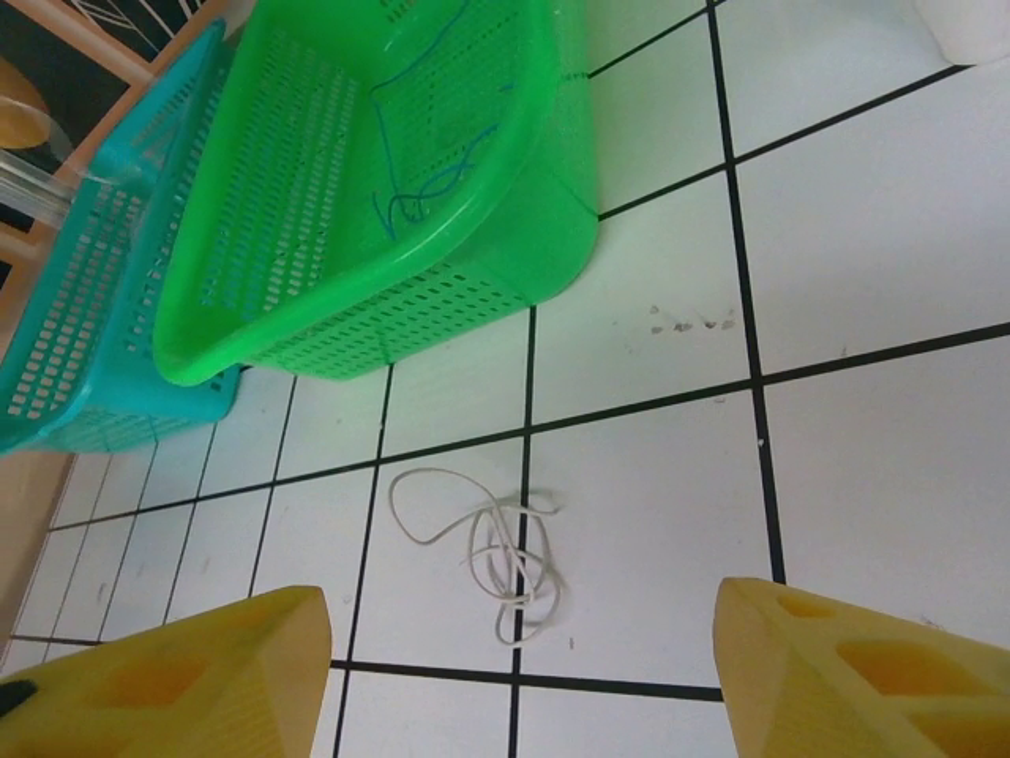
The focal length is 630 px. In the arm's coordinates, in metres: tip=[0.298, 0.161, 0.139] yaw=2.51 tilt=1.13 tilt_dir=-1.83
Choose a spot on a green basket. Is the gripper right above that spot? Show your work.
Green basket: pixel (395, 196)
Where the gripper would land: (791, 678)
Error right in the picture ≈ -0.178 m
Error up in the picture ≈ 0.305 m
Picture right, in the arm's axes = (cos(yaw), sin(yaw)) = (cos(2.51), sin(2.51)) = (-0.807, 0.590)
Picture up, in the arm's axes = (-sin(yaw), cos(yaw)) = (-0.590, -0.807)
Move = error right × picture right + error up × picture up = -0.178 × (-0.807, 0.590) + 0.305 × (-0.590, -0.807) = (-0.036, -0.351) m
New position = tip + move = (0.298, 0.161) + (-0.036, -0.351) = (0.262, -0.190) m
Distance to move = √((-0.036)² + (-0.351)²) = 0.353 m
Lined up (within 0.02 m)? 0.353 ≥ 0.02, so no
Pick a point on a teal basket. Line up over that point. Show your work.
Teal basket: pixel (82, 387)
Where the gripper would land: (791, 678)
Error right in the picture ≈ -0.324 m
Error up in the picture ≈ 0.169 m
Picture right, in the arm's axes = (cos(yaw), sin(yaw)) = (cos(2.51), sin(2.51)) = (-0.807, 0.590)
Picture up, in the arm's axes = (-sin(yaw), cos(yaw)) = (-0.590, -0.807)
Move = error right × picture right + error up × picture up = -0.324 × (-0.807, 0.590) + 0.169 × (-0.590, -0.807) = (0.162, -0.328) m
New position = tip + move = (0.298, 0.161) + (0.162, -0.328) = (0.460, -0.167) m
Distance to move = √(0.162² + (-0.328)²) = 0.366 m
Lined up before the move (within 0.02 m)? 0.366 ≥ 0.02, so no
